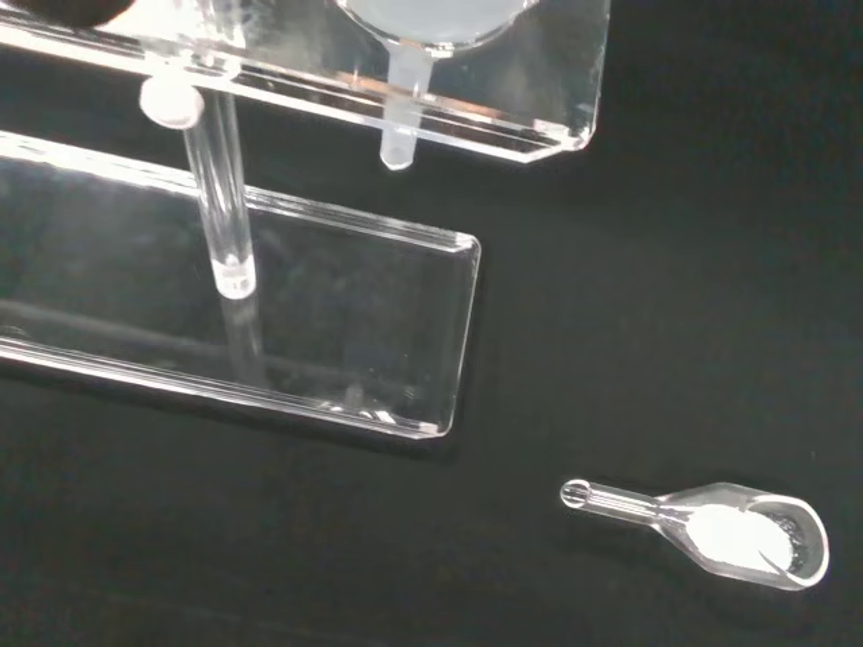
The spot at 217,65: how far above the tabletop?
7 in

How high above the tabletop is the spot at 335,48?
7 in

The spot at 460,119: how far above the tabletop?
7 in

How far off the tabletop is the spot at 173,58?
7 in

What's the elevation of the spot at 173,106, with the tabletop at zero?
6 in

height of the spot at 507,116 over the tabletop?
7 in

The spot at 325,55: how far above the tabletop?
7 in

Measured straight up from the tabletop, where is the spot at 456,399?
0 in

